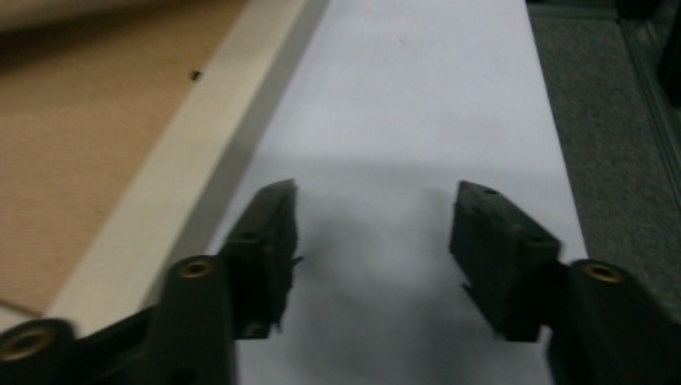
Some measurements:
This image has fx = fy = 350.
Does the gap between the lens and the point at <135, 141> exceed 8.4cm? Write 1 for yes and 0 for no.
1
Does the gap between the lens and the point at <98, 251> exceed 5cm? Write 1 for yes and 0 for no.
1
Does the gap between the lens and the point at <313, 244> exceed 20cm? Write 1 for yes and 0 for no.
0
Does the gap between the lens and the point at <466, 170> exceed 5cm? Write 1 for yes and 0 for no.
1
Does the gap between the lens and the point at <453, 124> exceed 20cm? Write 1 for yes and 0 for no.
0
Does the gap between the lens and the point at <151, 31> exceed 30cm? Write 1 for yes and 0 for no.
0
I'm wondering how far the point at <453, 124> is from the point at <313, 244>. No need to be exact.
7cm
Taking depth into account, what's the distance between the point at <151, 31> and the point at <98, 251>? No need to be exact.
12cm
